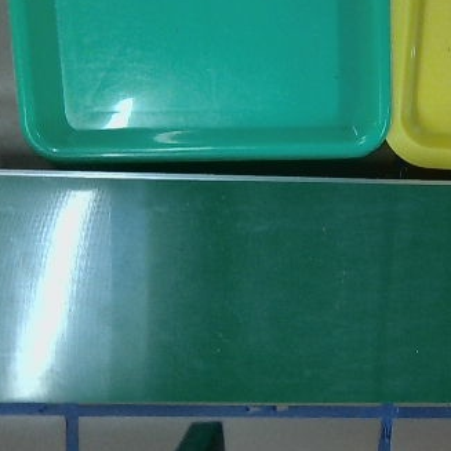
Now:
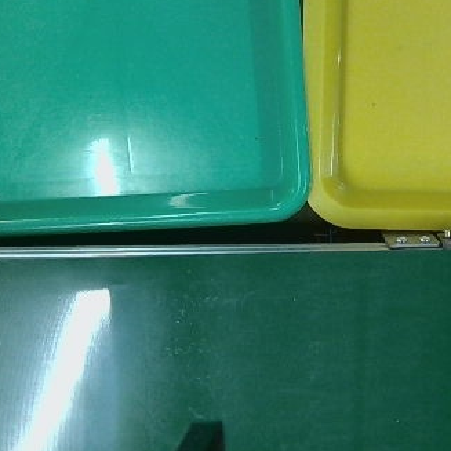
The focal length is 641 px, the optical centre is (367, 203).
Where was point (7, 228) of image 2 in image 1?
[93, 153]
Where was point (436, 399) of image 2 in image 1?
out of view
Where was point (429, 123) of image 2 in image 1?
out of view
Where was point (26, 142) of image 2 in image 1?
[111, 72]
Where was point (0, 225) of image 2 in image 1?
[86, 150]
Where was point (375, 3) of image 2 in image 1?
out of view
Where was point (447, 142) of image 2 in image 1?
out of view
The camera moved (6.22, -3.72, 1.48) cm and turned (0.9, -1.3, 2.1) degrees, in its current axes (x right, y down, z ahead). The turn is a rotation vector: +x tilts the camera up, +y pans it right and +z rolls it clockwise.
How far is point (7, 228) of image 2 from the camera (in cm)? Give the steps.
In image 1: (93, 153)
Lens distortion: small
Corrected for the turn = (93, 153) rotated by (-0.9, 1.3, -2.1) degrees = (109, 173)
Disparity in x = 109 − 7 = 102 px
Pixels from centre = 109 − 367 = -258 px
Depth = (focal length × move right − pixels from centre × move ahead) ÷ disparity = (641 × 6.22 − (-258) × 1.48) ÷ 102 = (3987.02 − (-381.84)) ÷ 102 = 4368.86 ÷ 102 = 42.8 cm
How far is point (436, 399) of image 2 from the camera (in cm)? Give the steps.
In image 1: out of view, so can't triangulate
Depth ≈ 41.5 cm
